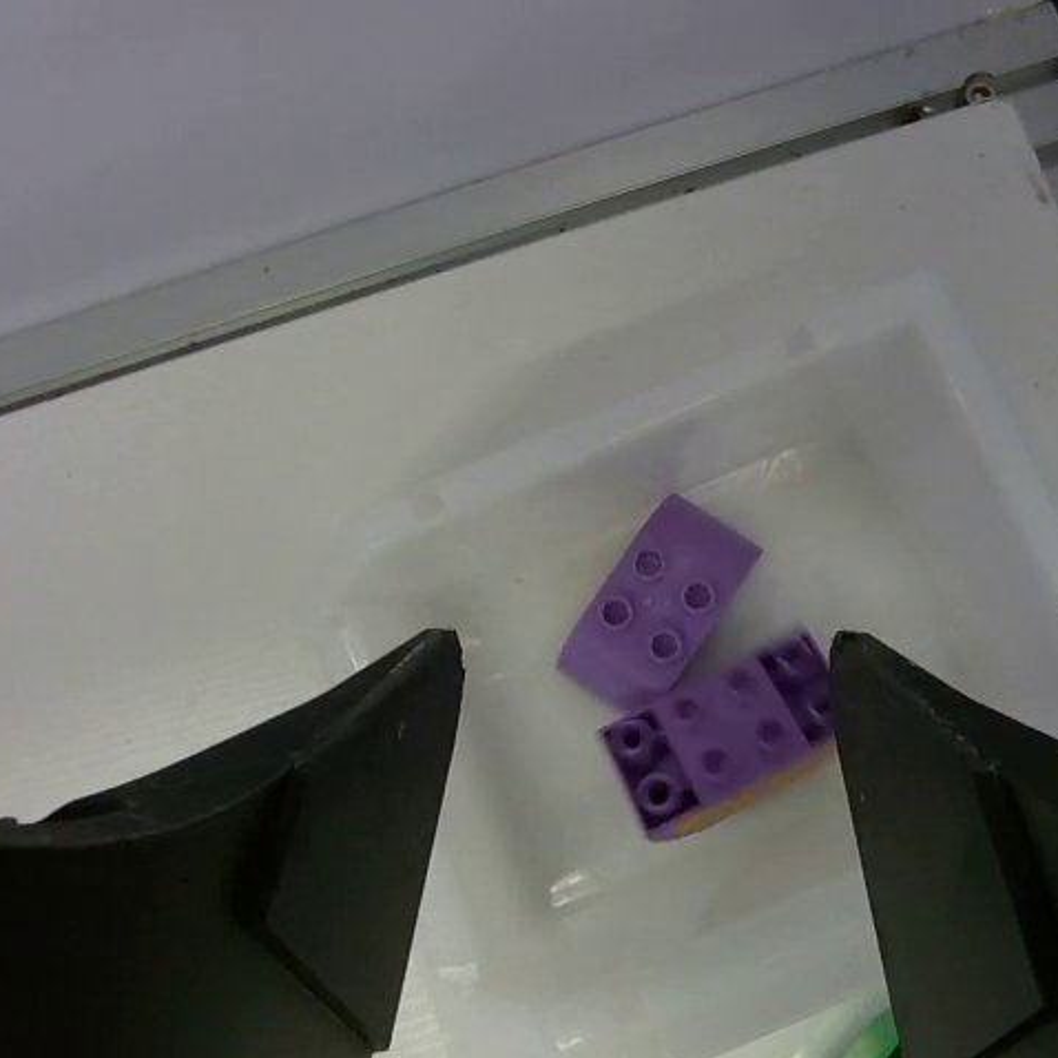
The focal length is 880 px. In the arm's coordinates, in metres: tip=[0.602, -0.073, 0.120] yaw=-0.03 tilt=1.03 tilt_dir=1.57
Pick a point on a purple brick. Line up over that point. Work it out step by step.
Purple brick: pixel (656, 609)
Going straight down, the gripper lands at: (662, 662)
Error right in the image ~ -0.001 m
Error up in the image ~ 0.014 m
Image right, in the arm's axes = (cos(yaw), sin(yaw)) = (cos(-0.03), sin(-0.03)) = (1.000, -0.030)
Image up, in the arm's axes = (-sin(yaw), cos(yaw)) = (0.030, 1.000)
Move = error right * image right + error up * image up = -0.001 * (1.000, -0.030) + 0.014 * (0.030, 1.000) = (-0.001, 0.014) m
Goal = tip + move = (0.602, -0.073) + (-0.001, 0.014) = (0.601, -0.059) m
Distance to move = sqrt((-0.001)**2 + 0.014**2) = 0.014 m
Lined up before the move (within 0.02 m)? 0.014 < 0.02, so yes
